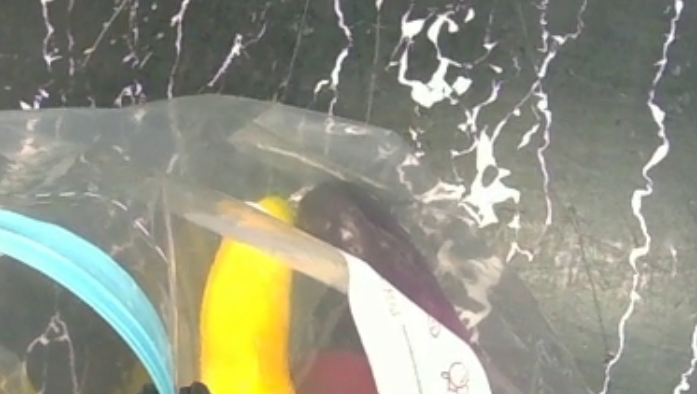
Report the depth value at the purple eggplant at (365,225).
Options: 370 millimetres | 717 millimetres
370 millimetres
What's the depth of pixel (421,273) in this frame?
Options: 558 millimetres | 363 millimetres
363 millimetres
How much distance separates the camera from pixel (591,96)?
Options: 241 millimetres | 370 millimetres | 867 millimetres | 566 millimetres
370 millimetres
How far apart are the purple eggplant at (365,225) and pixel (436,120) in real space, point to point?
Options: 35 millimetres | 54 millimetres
54 millimetres
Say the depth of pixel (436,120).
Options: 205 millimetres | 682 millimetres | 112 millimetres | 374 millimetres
374 millimetres
